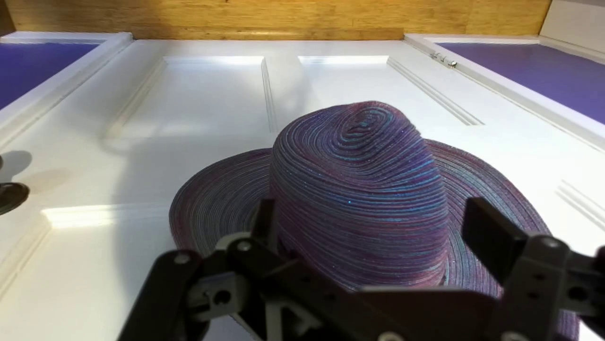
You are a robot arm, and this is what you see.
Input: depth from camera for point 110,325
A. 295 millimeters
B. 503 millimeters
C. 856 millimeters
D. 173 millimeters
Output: A. 295 millimeters
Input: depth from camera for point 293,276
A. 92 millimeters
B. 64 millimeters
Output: A. 92 millimeters
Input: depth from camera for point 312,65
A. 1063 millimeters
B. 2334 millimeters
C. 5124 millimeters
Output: A. 1063 millimeters
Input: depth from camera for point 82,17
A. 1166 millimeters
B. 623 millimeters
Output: A. 1166 millimeters
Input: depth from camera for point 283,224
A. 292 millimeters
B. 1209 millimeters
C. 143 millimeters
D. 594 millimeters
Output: A. 292 millimeters
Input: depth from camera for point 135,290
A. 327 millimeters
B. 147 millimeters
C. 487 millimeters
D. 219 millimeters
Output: A. 327 millimeters
